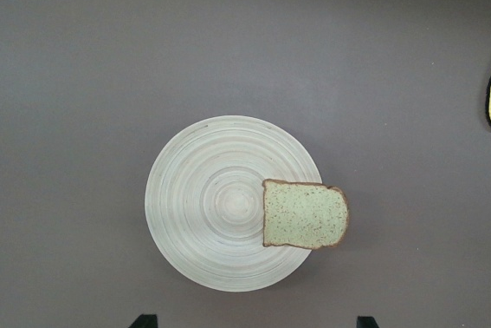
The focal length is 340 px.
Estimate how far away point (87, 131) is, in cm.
56.8
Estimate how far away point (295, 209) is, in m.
0.551
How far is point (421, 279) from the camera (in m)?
0.622
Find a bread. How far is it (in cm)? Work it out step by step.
Location: (305, 213)
Endpoints: (264, 212), (348, 217)
Size in pixels = √((348 − 264)² + (217 − 212)²) = 84 px
Real size ≈ 13.8 cm
Depth = focal length × real size ÷ size in pixels = 340 × 13.8 ÷ 84 = 55.9 cm
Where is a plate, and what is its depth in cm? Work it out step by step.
Location: (204, 191)
Endpoints: (217, 289), (244, 116)
Size in pixels = √((244 − 217)² + (289 − 116)²) = 175 px
Real size ≈ 29.5 cm
Depth = focal length × real size ÷ size in pixels = 340 × 29.5 ÷ 175 = 57.3 cm
